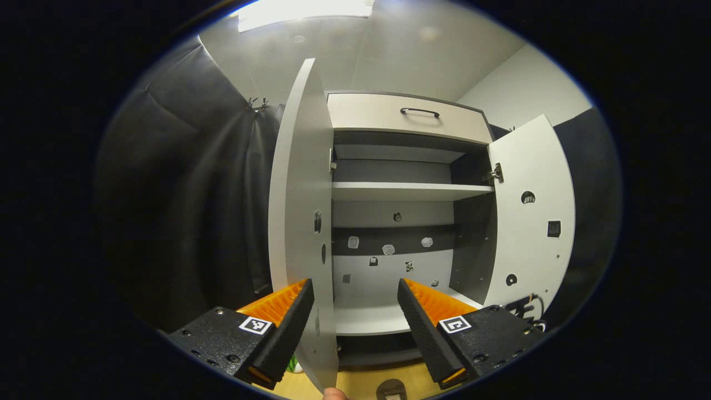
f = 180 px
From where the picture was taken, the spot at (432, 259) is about sixty-five centimetres away.
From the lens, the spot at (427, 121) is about forty-four centimetres away.
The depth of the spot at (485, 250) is forty-five centimetres.
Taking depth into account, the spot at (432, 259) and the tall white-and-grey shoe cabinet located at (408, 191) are thirty-nine centimetres apart.
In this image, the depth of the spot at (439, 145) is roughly fifty-one centimetres.
